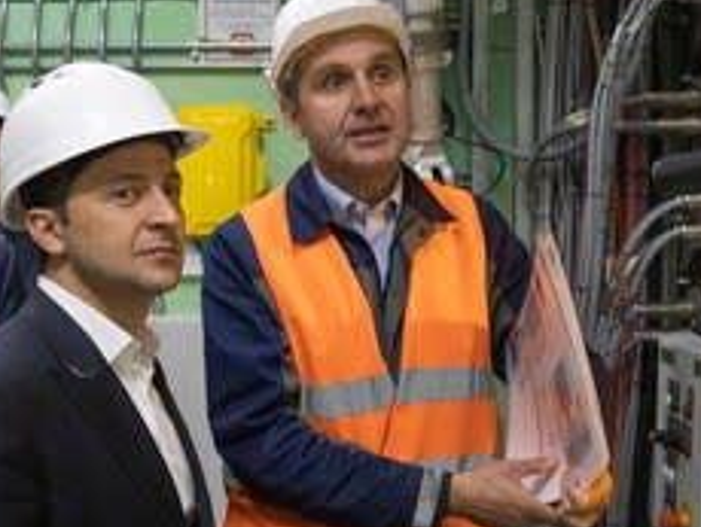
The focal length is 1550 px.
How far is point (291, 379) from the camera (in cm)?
222.7
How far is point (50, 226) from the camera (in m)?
1.876
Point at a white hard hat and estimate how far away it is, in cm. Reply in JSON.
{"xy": [80, 123], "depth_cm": 183.8}
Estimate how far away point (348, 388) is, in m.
2.235
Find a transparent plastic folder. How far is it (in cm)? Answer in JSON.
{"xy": [553, 382], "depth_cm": 197.0}
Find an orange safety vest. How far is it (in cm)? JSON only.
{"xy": [364, 382], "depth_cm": 223.8}
